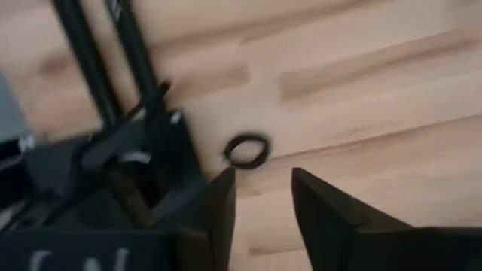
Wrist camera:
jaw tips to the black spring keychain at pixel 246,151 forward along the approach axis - 7.0 in
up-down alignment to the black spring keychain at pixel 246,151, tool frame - 2.4 in down
